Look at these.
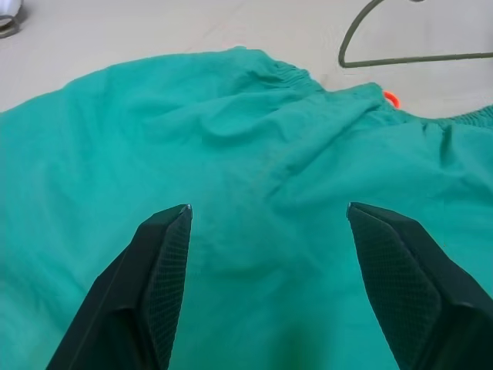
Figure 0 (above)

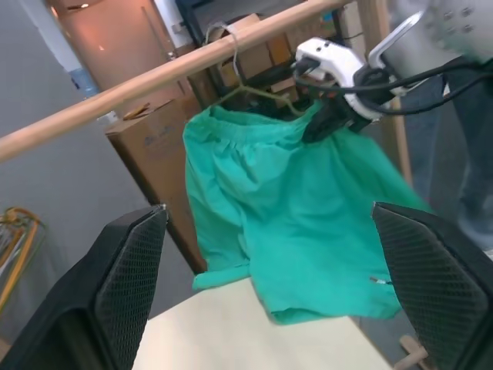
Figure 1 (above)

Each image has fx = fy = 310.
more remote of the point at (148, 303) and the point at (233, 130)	the point at (233, 130)
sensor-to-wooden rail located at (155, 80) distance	40.6 cm
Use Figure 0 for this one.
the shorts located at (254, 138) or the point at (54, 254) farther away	the shorts located at (254, 138)
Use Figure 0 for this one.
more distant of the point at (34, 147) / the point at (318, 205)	the point at (34, 147)
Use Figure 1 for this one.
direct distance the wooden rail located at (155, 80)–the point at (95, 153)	51.1 cm
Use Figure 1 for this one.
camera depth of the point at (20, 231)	51.7 cm
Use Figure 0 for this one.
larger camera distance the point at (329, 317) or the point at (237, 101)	the point at (237, 101)
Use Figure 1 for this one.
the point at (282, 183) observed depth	42.0 cm
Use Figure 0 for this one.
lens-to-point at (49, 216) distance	19.0 cm
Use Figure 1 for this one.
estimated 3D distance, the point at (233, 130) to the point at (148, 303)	38.3 cm
